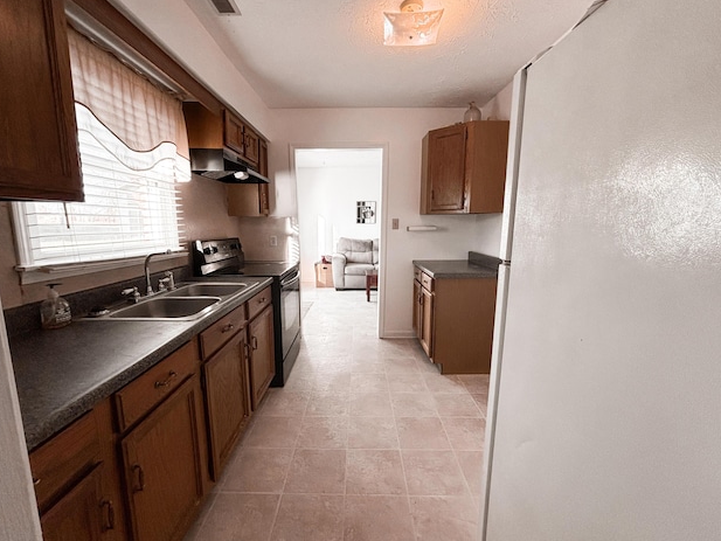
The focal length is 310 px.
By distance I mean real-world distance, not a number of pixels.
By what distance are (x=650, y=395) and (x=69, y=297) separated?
1883mm

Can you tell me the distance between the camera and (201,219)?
8.04 ft

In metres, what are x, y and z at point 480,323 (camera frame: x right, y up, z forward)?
(1.03, -0.45, 2.67)

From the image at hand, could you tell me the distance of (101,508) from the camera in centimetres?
80

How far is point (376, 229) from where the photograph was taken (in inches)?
262

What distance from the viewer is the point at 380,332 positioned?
3.48m

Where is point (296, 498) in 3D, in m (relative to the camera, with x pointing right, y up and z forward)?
(-0.31, -1.09, 1.47)

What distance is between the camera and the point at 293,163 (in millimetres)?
3188

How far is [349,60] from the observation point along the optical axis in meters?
2.18

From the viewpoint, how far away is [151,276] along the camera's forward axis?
1.83 metres

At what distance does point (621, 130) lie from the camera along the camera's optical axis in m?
0.55

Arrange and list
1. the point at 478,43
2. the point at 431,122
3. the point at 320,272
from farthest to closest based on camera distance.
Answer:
the point at 320,272 > the point at 431,122 > the point at 478,43

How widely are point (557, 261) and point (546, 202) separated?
0.15m

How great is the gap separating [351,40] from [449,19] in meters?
0.59

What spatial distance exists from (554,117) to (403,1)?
4.41 feet

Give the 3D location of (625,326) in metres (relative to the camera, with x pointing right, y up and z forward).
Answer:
(0.46, -0.10, 0.54)

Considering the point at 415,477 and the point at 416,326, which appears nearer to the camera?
the point at 415,477

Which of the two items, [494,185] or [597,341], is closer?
[597,341]

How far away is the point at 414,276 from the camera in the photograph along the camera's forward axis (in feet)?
11.0

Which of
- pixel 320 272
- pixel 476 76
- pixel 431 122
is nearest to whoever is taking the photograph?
pixel 476 76

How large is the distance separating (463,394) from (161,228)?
245cm

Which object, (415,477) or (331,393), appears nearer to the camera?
(415,477)

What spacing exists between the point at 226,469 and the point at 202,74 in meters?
2.19
